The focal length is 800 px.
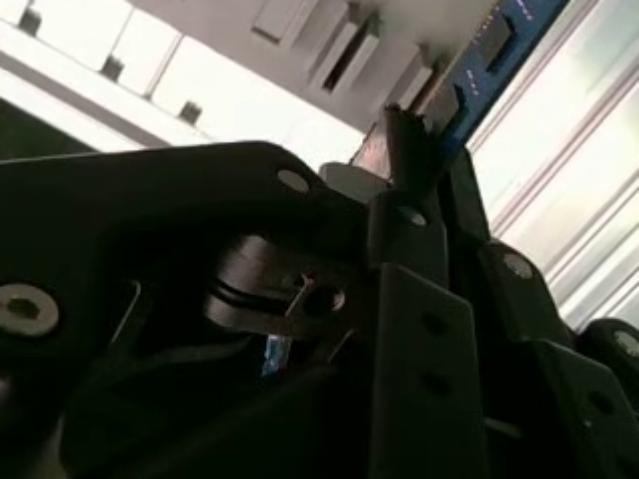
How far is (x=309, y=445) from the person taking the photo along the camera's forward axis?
0.081 meters

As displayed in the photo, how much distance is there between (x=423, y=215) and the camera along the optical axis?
12.8 cm

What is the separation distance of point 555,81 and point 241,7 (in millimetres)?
143

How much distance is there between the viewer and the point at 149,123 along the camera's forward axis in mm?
379

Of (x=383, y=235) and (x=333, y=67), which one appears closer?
(x=383, y=235)

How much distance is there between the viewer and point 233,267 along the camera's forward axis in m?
0.113

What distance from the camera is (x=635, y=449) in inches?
3.59

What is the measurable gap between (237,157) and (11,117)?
1235 mm

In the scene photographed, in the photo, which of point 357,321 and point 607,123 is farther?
point 607,123

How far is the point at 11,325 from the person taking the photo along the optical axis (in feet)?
0.243

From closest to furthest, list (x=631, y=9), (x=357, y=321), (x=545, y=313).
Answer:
(x=357, y=321), (x=545, y=313), (x=631, y=9)

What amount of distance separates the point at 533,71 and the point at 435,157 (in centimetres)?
21.8

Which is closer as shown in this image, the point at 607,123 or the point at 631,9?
the point at 631,9

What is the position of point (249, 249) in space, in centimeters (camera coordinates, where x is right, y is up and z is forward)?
(-1.0, -0.1, 11.1)

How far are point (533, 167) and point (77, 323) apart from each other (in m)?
0.328

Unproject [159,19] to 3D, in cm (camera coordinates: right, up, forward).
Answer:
(-6.9, 9.5, 34.4)

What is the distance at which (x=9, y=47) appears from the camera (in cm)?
36.7

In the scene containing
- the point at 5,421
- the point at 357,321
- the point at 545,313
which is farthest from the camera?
the point at 545,313

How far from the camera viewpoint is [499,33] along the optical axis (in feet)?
0.516

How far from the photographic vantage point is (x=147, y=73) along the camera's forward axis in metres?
0.365

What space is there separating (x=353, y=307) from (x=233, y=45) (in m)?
0.264

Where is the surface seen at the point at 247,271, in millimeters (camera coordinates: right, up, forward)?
(-10, -4, 113)

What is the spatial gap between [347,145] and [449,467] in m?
0.306
